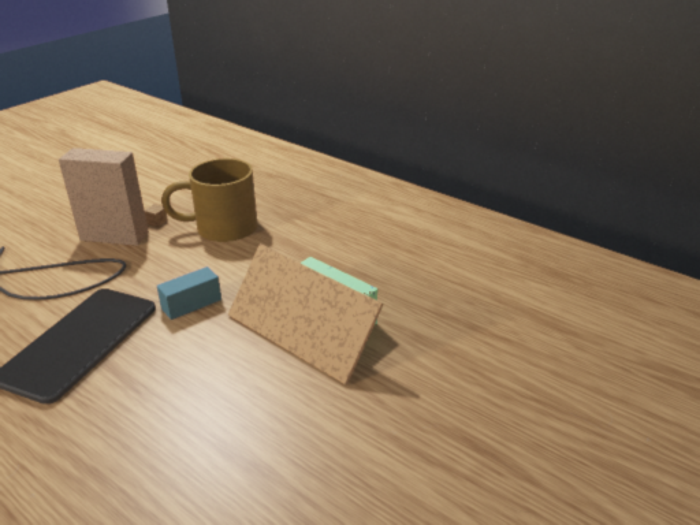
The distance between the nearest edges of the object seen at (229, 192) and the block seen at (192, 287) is 9.8cm.
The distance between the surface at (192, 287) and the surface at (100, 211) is 19.0cm.
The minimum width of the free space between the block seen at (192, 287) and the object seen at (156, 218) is 16.3cm.
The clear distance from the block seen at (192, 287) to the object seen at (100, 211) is 13.5cm.
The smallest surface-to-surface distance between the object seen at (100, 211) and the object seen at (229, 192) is 2.3cm.
